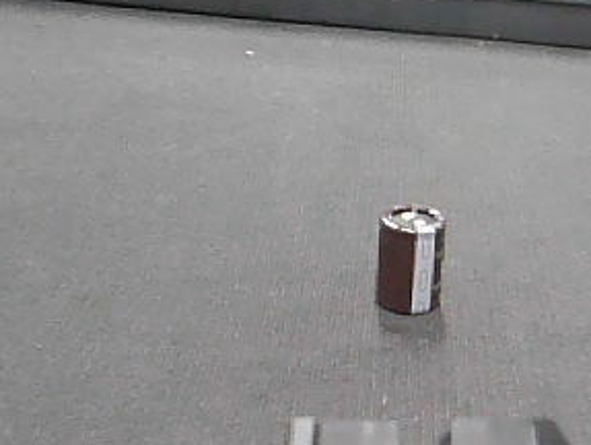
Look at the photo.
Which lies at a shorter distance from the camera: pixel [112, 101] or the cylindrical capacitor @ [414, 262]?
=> the cylindrical capacitor @ [414, 262]
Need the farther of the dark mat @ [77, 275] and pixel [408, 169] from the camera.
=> pixel [408, 169]
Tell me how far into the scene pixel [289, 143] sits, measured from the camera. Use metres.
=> 0.650 m
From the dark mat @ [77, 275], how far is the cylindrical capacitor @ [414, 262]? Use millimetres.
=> 157 mm
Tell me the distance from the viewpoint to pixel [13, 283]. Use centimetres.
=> 47.4 cm
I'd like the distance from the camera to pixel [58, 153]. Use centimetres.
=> 61.9 cm
